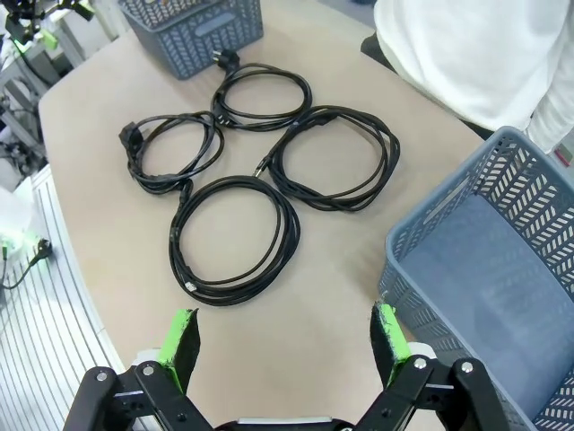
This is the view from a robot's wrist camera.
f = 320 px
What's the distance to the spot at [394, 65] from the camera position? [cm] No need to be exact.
49 cm
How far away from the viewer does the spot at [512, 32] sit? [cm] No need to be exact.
30 cm
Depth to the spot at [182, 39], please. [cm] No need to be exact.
48 cm
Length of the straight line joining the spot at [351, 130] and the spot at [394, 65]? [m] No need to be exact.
0.16 m
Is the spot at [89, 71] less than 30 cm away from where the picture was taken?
no
